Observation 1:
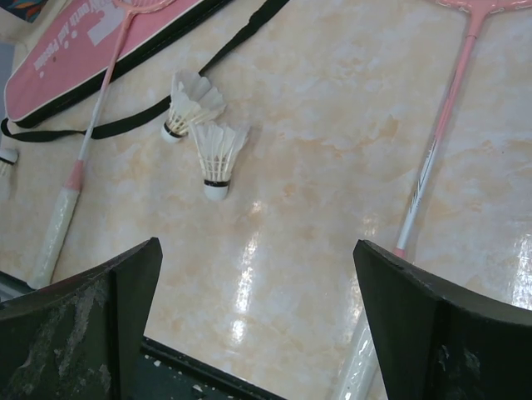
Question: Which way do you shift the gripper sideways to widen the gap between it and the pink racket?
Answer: right

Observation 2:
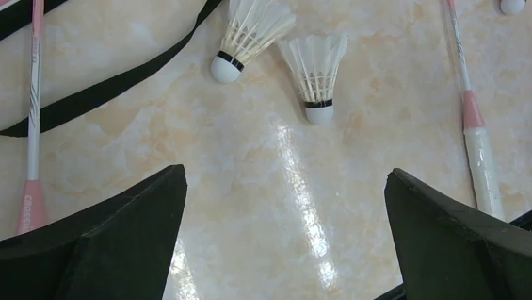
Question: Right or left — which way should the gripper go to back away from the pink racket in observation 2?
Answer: right

